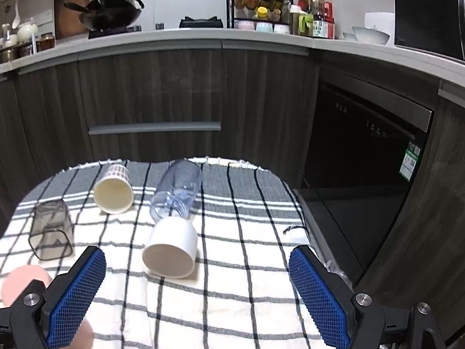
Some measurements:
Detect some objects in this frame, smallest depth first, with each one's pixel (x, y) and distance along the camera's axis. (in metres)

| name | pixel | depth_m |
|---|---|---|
| white cup | [170, 250] | 0.286 |
| transparent gray cup | [51, 233] | 0.374 |
| transparent gray cup | [176, 193] | 0.389 |
| white cup | [113, 193] | 0.420 |
| black built-in dishwasher | [368, 141] | 0.578 |
| white bowl | [363, 35] | 0.604 |

